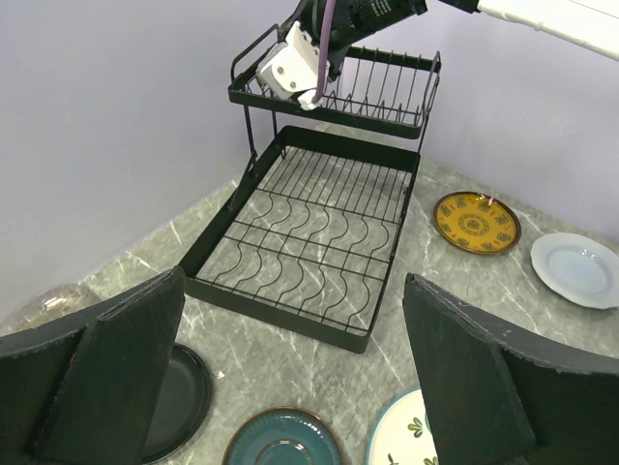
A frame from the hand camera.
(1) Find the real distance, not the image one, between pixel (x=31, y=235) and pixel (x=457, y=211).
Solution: The distance is about 0.686 meters.
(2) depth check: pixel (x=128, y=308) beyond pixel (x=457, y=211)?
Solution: No.
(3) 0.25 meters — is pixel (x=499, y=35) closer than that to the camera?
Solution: No.
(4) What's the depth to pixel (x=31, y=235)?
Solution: 0.516 meters, roughly.
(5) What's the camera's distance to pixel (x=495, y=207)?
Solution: About 0.701 meters.
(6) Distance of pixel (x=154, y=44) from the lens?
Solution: It's 0.520 meters away.
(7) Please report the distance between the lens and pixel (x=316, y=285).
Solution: It's 0.593 meters away.
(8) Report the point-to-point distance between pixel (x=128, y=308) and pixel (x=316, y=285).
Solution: My estimate is 0.496 meters.
